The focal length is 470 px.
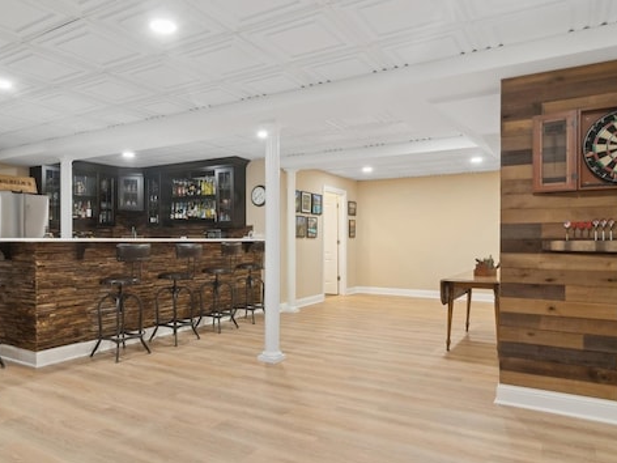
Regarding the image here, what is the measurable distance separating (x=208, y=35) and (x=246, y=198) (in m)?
4.66

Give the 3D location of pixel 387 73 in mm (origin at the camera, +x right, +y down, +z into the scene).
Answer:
(616, -1243, 3812)

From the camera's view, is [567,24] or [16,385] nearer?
[567,24]

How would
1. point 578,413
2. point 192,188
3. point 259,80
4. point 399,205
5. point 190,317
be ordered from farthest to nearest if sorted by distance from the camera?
point 399,205
point 192,188
point 190,317
point 259,80
point 578,413

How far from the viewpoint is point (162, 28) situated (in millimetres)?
2992

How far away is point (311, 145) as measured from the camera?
22.0 ft

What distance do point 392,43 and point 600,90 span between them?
4.65ft

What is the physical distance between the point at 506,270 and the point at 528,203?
510 mm

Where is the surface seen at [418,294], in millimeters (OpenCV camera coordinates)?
(2221, 1295, 9667)

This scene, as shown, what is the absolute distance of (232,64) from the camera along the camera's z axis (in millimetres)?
3642

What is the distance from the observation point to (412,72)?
3725mm

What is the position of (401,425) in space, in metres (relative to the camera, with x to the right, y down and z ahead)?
(0.60, 1.25, 3.03)

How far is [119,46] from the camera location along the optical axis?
128 inches

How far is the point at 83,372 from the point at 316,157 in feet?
15.2

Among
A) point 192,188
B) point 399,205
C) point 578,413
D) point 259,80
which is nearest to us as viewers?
point 578,413

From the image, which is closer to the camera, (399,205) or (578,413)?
(578,413)

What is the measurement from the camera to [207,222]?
7780mm

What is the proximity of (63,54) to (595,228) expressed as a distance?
394 cm

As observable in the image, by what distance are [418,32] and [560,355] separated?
94.7 inches

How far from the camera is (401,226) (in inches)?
392

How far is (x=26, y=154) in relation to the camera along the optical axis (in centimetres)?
646

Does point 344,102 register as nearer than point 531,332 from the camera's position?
No

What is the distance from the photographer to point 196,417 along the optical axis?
306 centimetres
